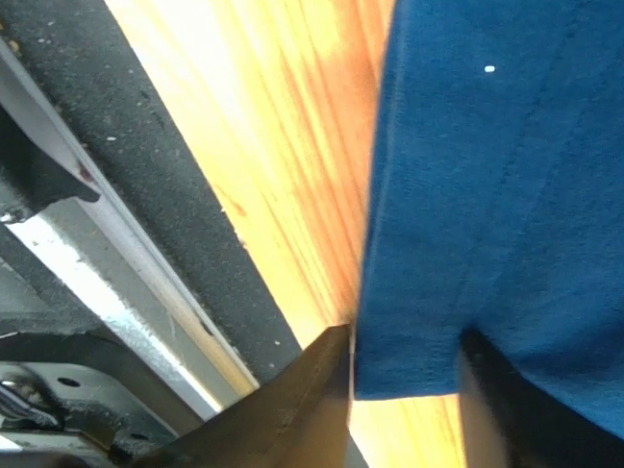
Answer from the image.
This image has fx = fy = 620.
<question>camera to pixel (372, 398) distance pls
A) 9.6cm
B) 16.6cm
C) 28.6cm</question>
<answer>B)</answer>
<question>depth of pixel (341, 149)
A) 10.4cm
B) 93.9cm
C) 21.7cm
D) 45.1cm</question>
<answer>A)</answer>
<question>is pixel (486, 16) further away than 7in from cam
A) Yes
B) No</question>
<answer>B)</answer>
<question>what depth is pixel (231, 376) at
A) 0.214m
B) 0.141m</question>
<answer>A)</answer>
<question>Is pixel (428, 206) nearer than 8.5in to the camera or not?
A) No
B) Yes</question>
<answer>B)</answer>
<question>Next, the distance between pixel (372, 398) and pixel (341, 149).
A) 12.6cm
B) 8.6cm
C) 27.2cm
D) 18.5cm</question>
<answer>B)</answer>
